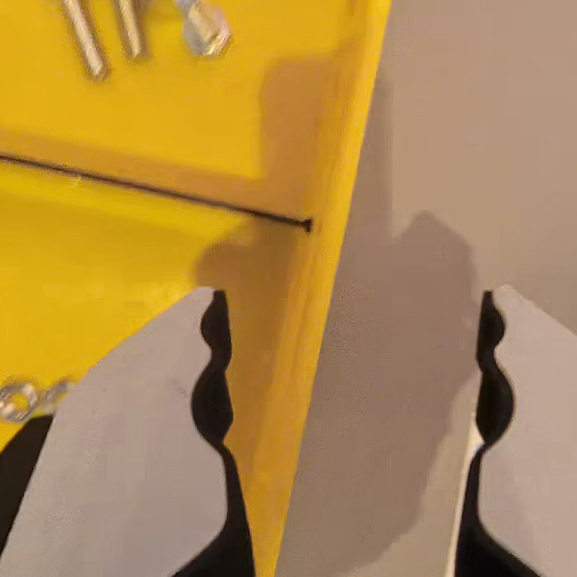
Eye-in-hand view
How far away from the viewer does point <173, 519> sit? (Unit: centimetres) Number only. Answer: 7.5
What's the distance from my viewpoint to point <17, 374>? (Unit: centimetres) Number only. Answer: 25.4
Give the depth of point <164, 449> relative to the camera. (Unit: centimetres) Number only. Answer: 8.7
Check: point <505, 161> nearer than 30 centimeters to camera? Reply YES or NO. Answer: YES
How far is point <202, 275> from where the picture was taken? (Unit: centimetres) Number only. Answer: 24.4
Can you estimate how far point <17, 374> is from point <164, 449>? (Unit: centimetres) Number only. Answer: 18.9
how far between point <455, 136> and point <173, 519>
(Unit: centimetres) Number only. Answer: 20.0
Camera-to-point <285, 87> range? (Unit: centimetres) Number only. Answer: 23.7
